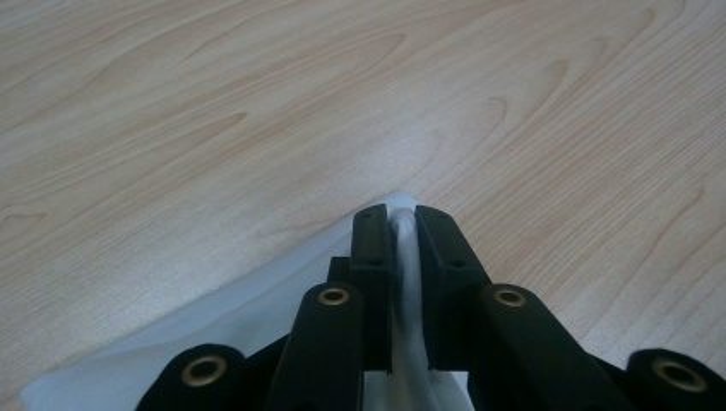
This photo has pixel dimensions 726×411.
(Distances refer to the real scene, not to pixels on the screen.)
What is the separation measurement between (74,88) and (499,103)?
20.9 centimetres

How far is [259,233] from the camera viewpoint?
0.153 m

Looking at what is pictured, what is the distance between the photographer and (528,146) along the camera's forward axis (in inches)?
7.14

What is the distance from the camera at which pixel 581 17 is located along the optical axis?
22.3 centimetres

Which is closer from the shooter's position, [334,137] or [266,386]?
[266,386]

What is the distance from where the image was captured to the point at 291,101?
0.596 feet

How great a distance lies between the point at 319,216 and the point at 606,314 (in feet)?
0.410

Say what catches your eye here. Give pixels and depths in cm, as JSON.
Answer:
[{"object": "white cloth", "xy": [172, 341], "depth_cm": 11.8}]

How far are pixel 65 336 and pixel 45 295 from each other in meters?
0.019

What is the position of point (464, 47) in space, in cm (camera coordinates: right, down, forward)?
(5.7, -8.8, 20.5)

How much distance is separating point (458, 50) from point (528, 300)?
0.172m

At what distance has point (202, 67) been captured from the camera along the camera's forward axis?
18.6cm

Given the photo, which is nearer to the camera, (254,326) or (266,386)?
(266,386)

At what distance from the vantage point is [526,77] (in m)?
0.199

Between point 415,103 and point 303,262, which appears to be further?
point 415,103

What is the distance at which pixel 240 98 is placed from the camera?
180 millimetres

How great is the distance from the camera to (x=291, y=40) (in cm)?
19.8

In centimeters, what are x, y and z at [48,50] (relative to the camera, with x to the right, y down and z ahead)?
(-15.6, -7.7, 18.4)
